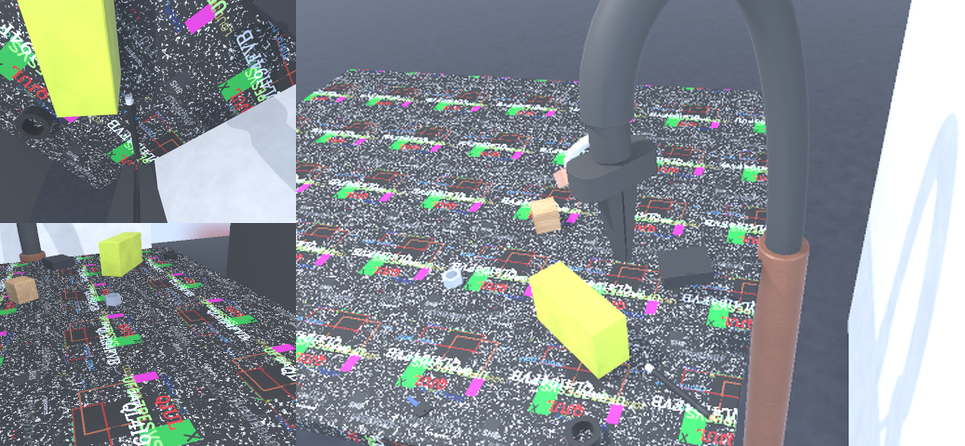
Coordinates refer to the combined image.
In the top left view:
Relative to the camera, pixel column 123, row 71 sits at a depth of 27 cm.
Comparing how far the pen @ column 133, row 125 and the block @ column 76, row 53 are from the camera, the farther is the pen.
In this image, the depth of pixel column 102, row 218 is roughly 202 cm.
